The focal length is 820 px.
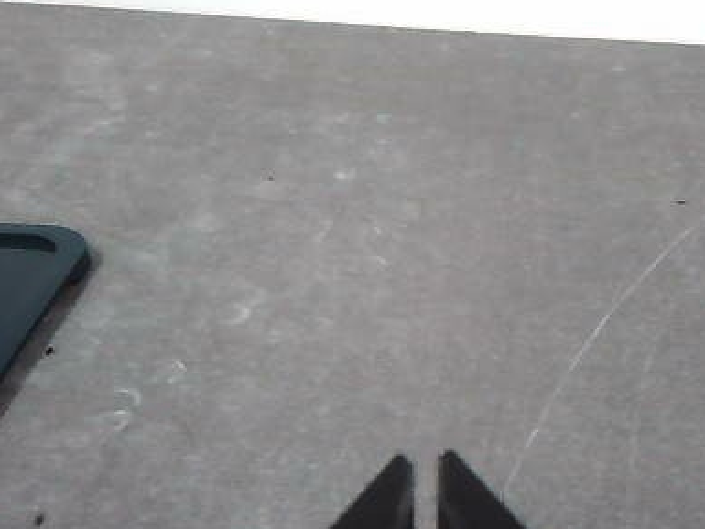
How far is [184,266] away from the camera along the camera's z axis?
15.36 inches

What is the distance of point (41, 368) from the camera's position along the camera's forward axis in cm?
32.8

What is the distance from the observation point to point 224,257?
399mm

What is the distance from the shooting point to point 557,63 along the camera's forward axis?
0.65m

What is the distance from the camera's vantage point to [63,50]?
0.64m

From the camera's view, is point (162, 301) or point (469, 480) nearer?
point (469, 480)

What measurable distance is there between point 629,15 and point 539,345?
442mm

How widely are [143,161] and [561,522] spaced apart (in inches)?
12.64

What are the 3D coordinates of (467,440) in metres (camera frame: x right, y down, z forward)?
(0.042, 0.064, 0.294)

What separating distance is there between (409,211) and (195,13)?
37.8 cm

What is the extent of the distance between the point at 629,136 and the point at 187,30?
368 millimetres

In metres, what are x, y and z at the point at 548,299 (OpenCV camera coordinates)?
(0.089, 0.016, 0.370)

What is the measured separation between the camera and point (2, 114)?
534 millimetres

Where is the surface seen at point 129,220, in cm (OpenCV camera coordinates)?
(-11.1, -2.2, 42.6)

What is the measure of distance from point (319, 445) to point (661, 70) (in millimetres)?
481

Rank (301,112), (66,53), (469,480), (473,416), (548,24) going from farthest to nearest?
(548,24) → (66,53) → (301,112) → (473,416) → (469,480)

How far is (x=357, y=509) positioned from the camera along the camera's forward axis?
0.334 feet

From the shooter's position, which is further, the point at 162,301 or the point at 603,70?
the point at 603,70

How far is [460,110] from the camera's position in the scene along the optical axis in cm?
55.7

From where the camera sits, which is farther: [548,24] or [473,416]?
[548,24]

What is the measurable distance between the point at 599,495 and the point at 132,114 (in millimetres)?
388

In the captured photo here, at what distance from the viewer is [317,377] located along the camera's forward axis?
1.063 feet

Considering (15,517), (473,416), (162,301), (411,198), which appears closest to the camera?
(15,517)
